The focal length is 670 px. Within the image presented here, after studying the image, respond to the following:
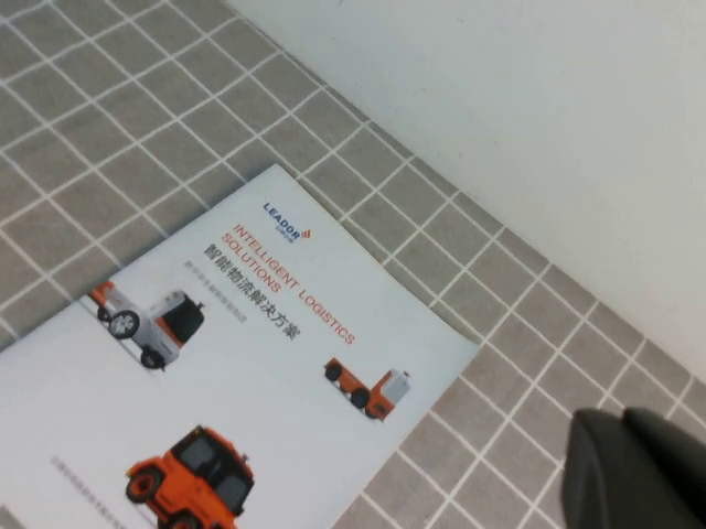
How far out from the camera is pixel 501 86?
18.64 inches

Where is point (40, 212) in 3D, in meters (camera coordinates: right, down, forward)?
(-0.207, -0.045, 0.450)

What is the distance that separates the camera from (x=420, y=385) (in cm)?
47.3

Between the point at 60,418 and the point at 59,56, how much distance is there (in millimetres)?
279

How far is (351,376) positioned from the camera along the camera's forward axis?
1.510 ft

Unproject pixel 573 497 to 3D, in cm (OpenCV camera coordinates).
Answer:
(3.8, 3.7, 11.5)

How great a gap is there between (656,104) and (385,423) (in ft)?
0.865

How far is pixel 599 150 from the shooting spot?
0.458m

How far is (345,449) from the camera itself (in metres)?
0.436

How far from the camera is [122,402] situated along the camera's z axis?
1.341 ft

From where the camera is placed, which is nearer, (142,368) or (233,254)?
(142,368)

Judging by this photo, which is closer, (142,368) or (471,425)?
(142,368)

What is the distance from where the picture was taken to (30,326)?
1.367ft

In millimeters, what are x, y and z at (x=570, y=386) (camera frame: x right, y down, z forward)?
(167, 82, 511)

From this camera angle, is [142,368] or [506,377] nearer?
[142,368]

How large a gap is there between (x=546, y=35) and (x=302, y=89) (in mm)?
218

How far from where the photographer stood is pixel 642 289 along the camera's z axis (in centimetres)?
52.2

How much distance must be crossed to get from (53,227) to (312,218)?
0.179 meters

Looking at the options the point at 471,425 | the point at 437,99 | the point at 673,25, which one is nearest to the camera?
the point at 673,25

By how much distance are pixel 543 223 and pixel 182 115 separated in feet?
0.974

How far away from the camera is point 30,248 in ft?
1.436

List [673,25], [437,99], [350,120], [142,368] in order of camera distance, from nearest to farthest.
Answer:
[673,25], [142,368], [437,99], [350,120]

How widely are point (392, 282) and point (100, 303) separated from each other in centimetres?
20.5
